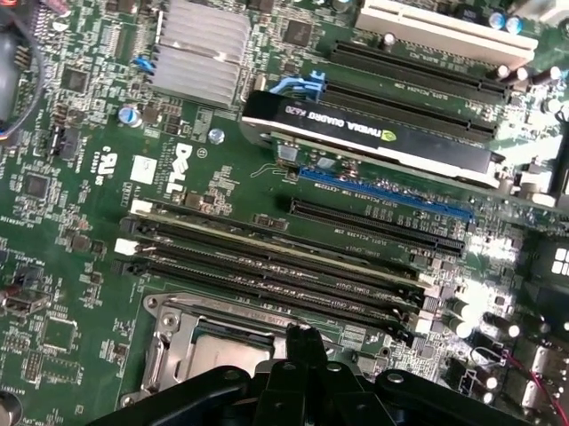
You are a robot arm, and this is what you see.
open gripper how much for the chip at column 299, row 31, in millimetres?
Around 13 mm
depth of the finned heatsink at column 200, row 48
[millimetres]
Around 175 mm
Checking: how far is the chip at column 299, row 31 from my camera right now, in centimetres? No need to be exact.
Around 18 cm
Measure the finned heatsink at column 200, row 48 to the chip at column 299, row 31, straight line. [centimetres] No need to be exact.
Around 5 cm
